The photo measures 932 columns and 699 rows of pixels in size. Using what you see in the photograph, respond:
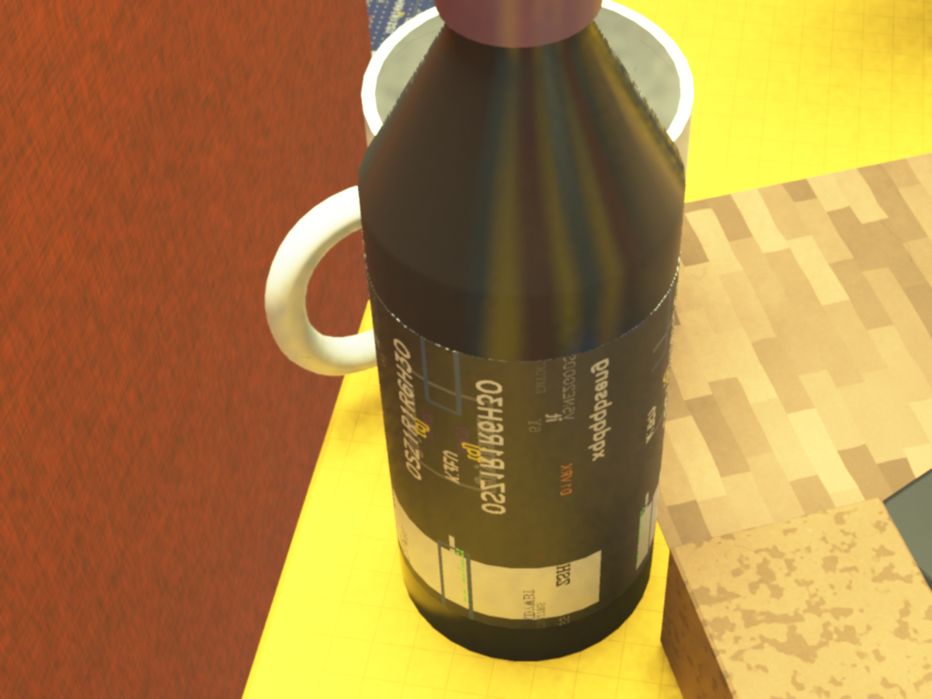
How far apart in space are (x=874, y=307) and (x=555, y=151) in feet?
0.676

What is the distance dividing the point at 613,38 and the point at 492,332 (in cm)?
14.9

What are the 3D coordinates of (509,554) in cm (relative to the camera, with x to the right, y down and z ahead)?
(1.0, 4.6, 35.6)

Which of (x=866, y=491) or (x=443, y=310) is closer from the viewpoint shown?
(x=443, y=310)

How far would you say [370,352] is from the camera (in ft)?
1.398

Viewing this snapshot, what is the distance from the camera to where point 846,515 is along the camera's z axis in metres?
0.365

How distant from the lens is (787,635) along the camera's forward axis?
34.5cm

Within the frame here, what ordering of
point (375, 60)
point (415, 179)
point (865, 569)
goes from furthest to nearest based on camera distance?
point (375, 60) → point (865, 569) → point (415, 179)

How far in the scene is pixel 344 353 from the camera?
0.421 meters

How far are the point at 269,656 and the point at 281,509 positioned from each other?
0.998 metres

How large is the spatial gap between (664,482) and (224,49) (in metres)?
0.738

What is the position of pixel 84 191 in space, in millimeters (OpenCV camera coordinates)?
(-209, -87, 882)

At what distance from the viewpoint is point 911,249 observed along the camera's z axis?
1.570 ft

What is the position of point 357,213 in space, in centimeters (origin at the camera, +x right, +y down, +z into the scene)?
(-2.6, -3.3, 38.8)

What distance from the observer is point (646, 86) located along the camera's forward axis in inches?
16.73

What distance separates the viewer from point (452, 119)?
288 millimetres

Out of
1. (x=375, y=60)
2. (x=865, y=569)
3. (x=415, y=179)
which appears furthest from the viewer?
(x=375, y=60)

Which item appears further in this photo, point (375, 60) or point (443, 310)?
point (375, 60)

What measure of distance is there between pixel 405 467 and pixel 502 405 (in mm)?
45

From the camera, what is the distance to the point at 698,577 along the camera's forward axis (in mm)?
356

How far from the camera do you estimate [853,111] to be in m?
0.522

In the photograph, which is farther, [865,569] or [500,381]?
[865,569]

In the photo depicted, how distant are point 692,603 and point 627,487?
0.029 m
